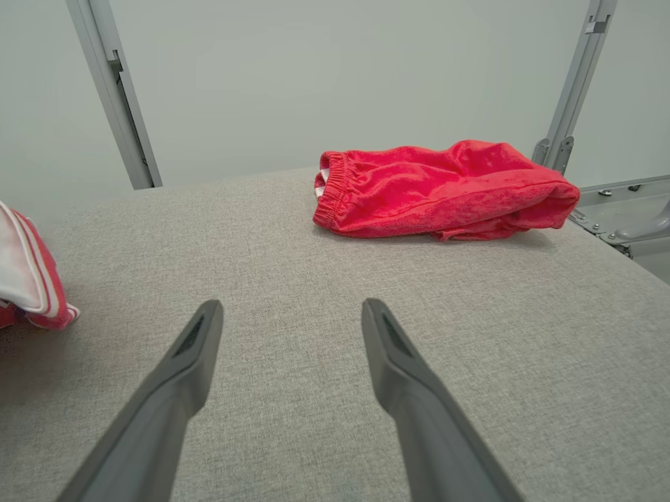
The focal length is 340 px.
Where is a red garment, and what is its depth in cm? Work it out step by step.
Location: (467, 192)
Opposite edges: (318, 192), (577, 188)
Apparent size = sqrt((577 - 318)^2 + (192 - 188)^2) = 259 px
True size: about 18.9 cm
Distance from the camera = focal length * true size / apparent size = 340 * 18.9 / 259 = 24.8 cm
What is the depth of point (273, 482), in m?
0.15
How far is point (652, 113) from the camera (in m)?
0.85
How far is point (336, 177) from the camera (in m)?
0.29
